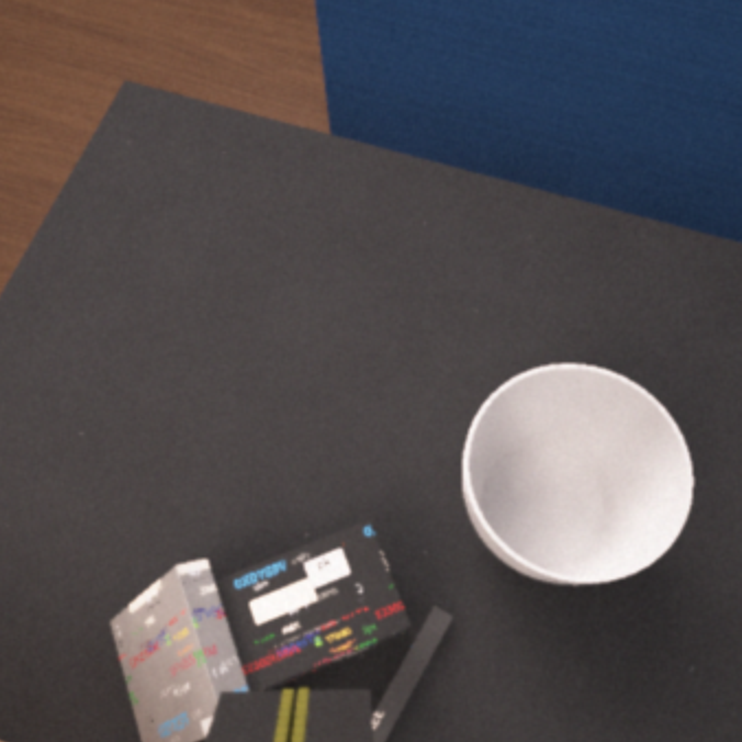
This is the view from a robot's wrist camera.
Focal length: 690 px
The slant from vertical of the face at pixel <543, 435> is 20°.
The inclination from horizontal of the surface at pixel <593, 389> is 85°.
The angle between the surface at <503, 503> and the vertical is 90°.
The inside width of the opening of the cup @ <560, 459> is 0.089 m.
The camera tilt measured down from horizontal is 67°.
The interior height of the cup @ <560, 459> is 0.070 m.
